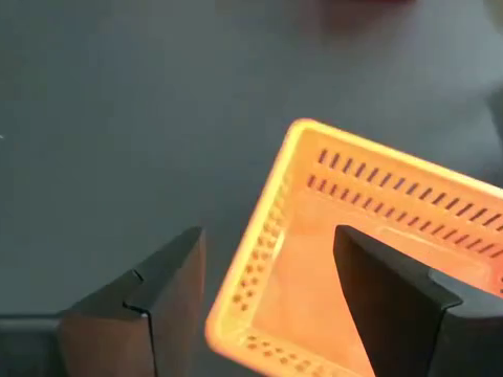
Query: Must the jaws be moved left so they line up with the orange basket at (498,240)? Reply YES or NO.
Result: NO.
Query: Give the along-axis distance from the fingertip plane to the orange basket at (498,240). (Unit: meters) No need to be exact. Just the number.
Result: 0.06
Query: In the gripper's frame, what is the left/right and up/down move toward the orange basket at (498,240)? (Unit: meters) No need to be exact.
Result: right by 0.12 and down by 0.03
